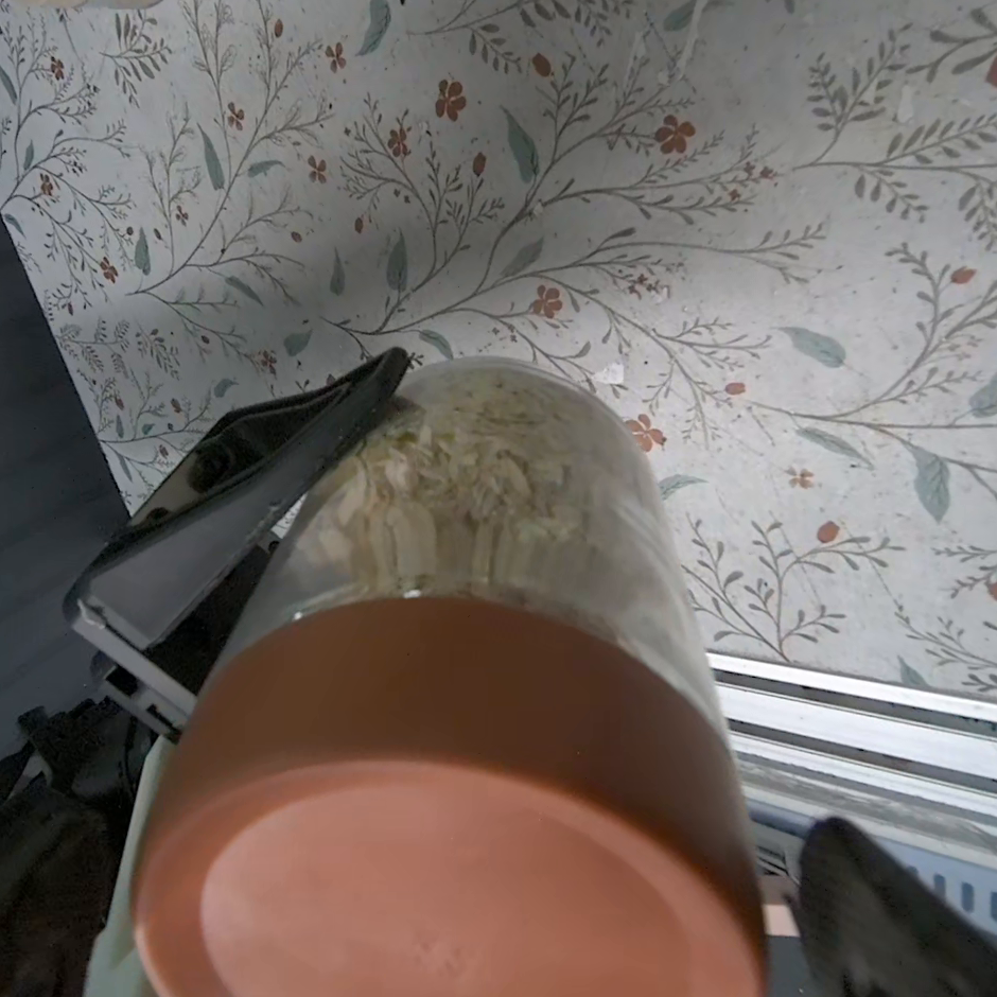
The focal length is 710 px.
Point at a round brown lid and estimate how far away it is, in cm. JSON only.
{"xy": [427, 926], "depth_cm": 8.3}
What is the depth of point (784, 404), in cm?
29.9
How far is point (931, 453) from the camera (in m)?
0.28
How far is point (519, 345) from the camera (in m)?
0.36
